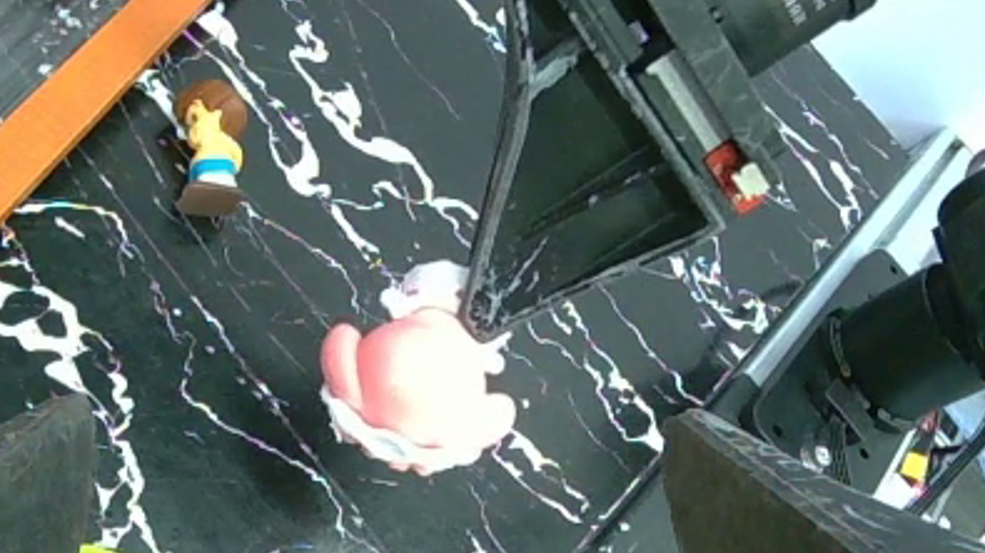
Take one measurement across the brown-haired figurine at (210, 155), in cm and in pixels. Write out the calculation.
Physical span: about 5.1 cm
Endpoints: (210, 80), (210, 215)
Apparent span = 215 - 80 = 135 px
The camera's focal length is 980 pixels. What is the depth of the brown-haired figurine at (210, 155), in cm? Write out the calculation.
Depth = focal length * physical span / apparent span = 980 * 5.1 / 135 = 37.0 cm
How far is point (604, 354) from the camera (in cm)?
42.1
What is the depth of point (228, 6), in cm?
41.2
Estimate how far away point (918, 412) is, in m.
0.46
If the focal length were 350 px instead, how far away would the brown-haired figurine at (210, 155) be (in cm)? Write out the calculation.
Depth = focal length * physical span / apparent span = 350 * 5.1 / 135 = 13.2 cm
